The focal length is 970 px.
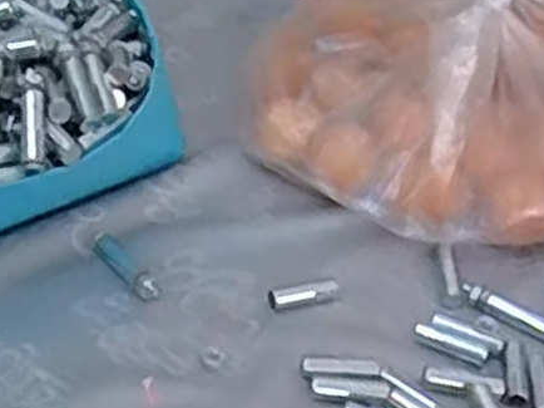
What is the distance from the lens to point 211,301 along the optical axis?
53.2 cm

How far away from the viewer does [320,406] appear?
483 mm

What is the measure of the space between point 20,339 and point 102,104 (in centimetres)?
13.0

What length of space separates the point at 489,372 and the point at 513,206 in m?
0.113

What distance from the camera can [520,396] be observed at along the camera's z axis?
1.628 ft

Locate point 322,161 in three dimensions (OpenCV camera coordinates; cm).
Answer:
(3.1, -2.6, 59.4)

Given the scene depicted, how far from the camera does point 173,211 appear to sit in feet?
1.924

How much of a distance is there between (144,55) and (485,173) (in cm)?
21.6

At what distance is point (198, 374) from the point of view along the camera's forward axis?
0.491 metres

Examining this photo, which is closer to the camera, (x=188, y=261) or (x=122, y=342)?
(x=122, y=342)

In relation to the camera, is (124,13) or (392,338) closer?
(392,338)

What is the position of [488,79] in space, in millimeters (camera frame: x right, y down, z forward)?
(123, -71, 564)

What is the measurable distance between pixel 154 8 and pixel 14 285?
342 millimetres

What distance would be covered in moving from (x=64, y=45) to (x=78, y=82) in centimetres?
2.4

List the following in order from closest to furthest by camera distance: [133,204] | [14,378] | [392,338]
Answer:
[14,378]
[392,338]
[133,204]

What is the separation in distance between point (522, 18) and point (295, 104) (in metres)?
0.146

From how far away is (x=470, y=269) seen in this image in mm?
569

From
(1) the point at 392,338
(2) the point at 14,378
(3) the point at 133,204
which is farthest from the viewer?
(3) the point at 133,204

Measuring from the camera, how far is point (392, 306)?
539mm

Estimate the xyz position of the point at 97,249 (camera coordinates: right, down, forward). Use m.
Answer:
(-0.100, 0.026, 0.549)

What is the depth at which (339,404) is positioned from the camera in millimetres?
482

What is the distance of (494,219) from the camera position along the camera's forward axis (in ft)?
1.879

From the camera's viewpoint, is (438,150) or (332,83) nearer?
(438,150)
